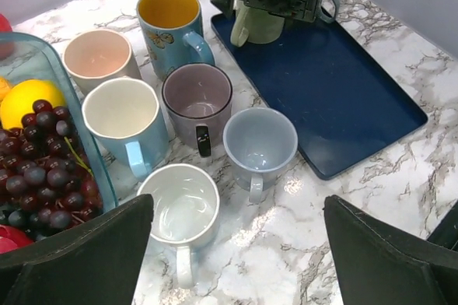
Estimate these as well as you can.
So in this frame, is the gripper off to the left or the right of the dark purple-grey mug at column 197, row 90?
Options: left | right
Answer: right
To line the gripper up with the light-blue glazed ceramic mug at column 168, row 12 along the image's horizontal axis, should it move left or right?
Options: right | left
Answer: left
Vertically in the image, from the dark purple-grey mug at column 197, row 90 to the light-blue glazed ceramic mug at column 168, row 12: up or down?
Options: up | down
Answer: up
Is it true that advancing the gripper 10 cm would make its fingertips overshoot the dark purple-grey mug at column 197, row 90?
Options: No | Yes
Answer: No
